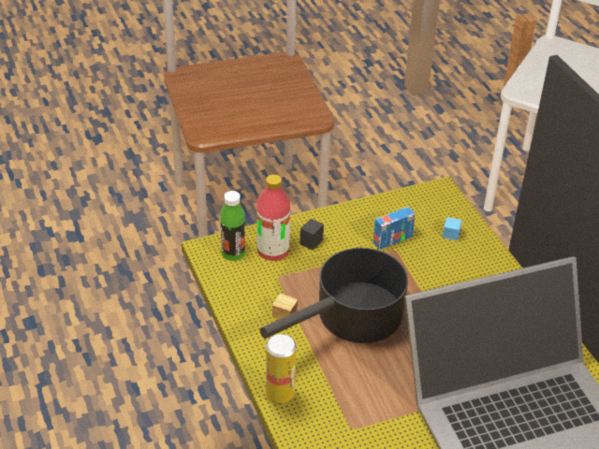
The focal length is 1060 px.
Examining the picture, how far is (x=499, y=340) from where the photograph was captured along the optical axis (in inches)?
75.98

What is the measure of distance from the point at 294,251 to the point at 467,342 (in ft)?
1.536

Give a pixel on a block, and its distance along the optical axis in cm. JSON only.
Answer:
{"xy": [284, 306], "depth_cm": 205.6}

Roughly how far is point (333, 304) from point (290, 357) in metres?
0.185

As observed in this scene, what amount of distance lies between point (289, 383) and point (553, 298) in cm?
50.9

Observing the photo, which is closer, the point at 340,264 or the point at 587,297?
the point at 340,264

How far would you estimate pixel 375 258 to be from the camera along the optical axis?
2102mm

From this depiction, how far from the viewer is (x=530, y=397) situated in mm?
1927

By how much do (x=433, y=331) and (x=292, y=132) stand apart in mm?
1284

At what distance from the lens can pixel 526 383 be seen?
6.407ft

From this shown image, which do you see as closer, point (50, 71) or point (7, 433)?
point (7, 433)

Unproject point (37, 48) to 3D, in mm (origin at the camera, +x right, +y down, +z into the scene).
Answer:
(-1034, -697, 4195)

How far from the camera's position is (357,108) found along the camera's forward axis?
3.938 meters

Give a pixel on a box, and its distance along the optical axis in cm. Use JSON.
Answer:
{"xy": [393, 227], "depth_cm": 220.9}

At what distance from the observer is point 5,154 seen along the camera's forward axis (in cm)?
368.3

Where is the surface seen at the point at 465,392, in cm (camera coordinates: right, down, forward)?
(30.2, 30.6, 193.1)

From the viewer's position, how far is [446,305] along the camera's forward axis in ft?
6.177

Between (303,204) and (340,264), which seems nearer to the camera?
(340,264)

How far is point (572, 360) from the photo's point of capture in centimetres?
198.6
